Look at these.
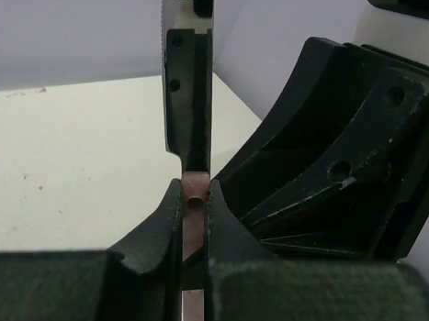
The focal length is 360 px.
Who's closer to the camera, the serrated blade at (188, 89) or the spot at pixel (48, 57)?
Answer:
The serrated blade at (188, 89)
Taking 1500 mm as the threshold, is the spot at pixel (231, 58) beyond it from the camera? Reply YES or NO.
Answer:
NO
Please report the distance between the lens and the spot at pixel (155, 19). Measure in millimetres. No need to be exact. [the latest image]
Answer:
735 mm
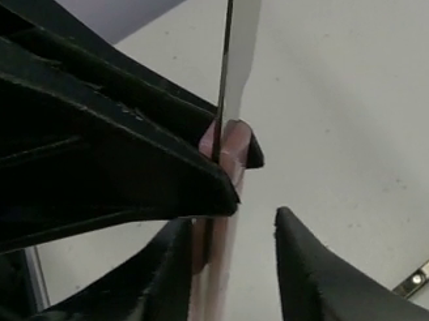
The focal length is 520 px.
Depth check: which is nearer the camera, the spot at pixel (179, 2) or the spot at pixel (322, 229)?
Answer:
The spot at pixel (322, 229)
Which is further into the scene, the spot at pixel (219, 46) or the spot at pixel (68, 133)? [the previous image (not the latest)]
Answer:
The spot at pixel (219, 46)
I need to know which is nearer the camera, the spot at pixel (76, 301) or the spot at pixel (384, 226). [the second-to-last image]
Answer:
The spot at pixel (76, 301)
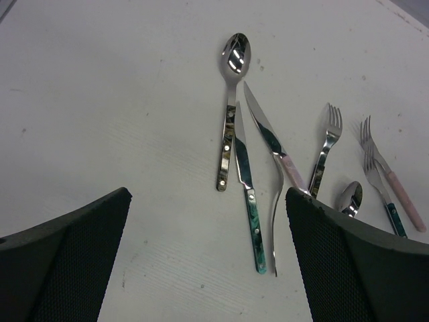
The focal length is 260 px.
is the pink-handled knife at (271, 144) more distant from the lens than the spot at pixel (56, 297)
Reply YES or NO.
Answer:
YES
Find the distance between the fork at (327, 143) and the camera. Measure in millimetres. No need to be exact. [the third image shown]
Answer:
381 mm
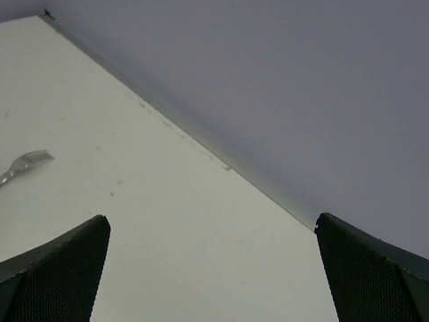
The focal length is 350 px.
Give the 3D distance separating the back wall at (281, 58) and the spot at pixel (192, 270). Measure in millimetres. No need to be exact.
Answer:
346 mm
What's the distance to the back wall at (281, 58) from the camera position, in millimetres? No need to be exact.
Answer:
540 mm
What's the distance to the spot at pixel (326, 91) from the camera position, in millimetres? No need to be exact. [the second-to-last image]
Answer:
403 mm
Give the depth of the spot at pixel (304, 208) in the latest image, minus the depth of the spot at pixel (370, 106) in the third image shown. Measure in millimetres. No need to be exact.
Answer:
215 mm
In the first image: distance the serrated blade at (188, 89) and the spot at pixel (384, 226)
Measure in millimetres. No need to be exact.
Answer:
95 mm
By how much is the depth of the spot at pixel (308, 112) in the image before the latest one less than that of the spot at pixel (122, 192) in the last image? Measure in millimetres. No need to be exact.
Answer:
185 mm
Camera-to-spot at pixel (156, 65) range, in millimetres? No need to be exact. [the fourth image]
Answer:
737 mm
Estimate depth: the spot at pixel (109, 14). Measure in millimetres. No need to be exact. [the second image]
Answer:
693 mm
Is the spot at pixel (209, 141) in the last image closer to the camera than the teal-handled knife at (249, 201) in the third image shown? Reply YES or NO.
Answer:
NO
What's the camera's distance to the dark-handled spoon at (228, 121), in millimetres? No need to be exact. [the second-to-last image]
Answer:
349 mm
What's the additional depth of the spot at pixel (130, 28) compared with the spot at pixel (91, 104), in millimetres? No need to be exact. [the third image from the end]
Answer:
612 mm
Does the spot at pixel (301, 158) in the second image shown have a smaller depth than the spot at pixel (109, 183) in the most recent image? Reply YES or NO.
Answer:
YES
